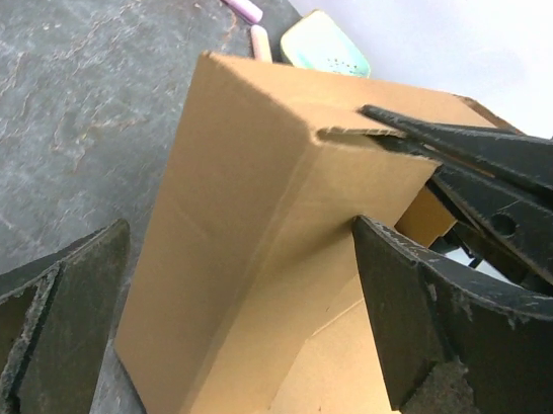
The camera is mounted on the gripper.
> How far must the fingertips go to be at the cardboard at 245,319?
0.034 m
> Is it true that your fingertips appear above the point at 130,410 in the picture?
yes
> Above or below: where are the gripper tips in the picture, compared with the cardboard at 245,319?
above
